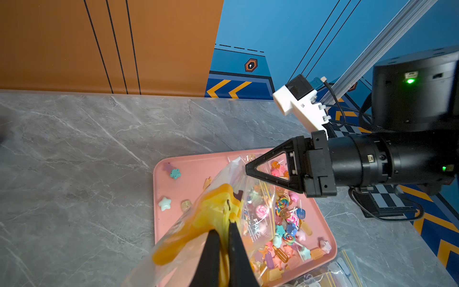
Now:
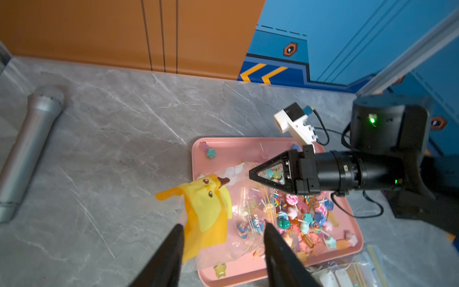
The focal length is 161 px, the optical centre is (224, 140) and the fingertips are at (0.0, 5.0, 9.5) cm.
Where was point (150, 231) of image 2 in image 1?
[102, 273]
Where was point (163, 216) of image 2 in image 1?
[119, 252]
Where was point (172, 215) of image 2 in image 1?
[129, 250]
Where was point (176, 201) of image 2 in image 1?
[134, 232]
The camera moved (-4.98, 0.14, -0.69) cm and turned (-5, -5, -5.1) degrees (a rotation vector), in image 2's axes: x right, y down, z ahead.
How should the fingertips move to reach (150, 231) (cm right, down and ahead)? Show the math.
Same point in image 1: (102, 273)
Lens distortion: small
With the camera's turn undone = (102, 273) rotated by (5, 5, 5.1) degrees = (120, 235)
Parallax in x = 120 - 150 = -30 px
Pixels from centre = 120 - 224 = -104 px
Depth = (focal length × move right - pixels from centre × move ahead) / parallax = (161 × (-4.98) - (-104) × (-0.69)) / (-30) = (-801.78 - 71.76) / (-30) = -873.54 / (-30) = 29.1 cm
Right of the camera ≈ -13.3 cm
Down from the camera ≈ 15.3 cm
Offset = (right, down, depth) - fingertips = (-13.3, 15.3, 29.1) - (0.0, 5.0, 9.5) = (-13.3, 10.3, 19.6) cm
Is that point where the fingertips would close? no
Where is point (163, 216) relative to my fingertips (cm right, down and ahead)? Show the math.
Same point in image 1: (119, 252)
Lens distortion: small
With the camera's turn undone = (119, 252) rotated by (5, 5, 5.1) degrees = (135, 219)
Parallax in x = 135 - 163 = -28 px
Pixels from centre = 135 - 224 = -89 px
Depth = (focal length × move right - pixels from centre × move ahead) / parallax = (161 × (-4.98) - (-89) × (-0.69)) / (-28) = (-801.78 - 61.41) / (-28) = -863.19 / (-28) = 30.8 cm
Right of the camera ≈ -11.7 cm
Down from the camera ≈ 13.5 cm
Offset = (right, down, depth) - fingertips = (-11.7, 13.5, 30.8) - (0.0, 5.0, 9.5) = (-11.7, 8.5, 21.3) cm
Is that point where the fingertips would close? no
